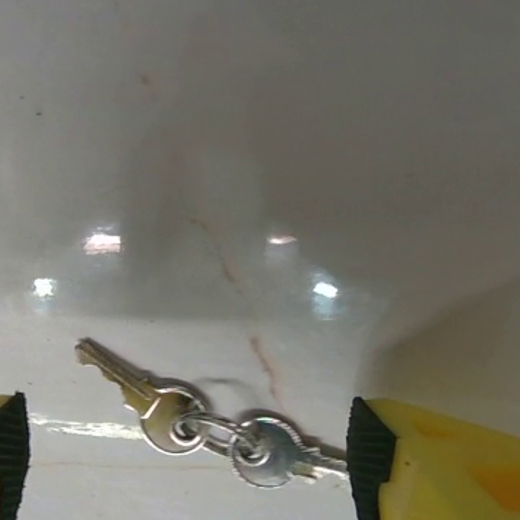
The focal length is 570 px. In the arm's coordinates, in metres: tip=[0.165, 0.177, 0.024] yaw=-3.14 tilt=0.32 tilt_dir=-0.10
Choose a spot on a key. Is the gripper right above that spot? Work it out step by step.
Key: at (129, 383)
Where the gripper would land: (213, 368)
Offset right in the picture: about -0.017 m
Offset up in the picture: about -0.008 m
Picture right, in the arm's axes = (cos(yaw), sin(yaw)) = (cos(-3.14), sin(-3.14)) = (-1.000, -0.002)
Picture up, in the arm's axes = (-sin(yaw), cos(yaw)) = (0.002, -1.000)
Move = offset right * picture right + offset up * picture up = -0.017 * (-1.000, -0.002) + (-0.008) * (0.002, -1.000) = (0.017, 0.008) m
New position = tip + move = (0.165, 0.177) + (0.017, 0.008) = (0.182, 0.185) m
Length of the move = sqrt(0.017^2 + 0.008^2) = 0.019 m
Lined up (within 0.02 m)? 0.019 < 0.02, so yes
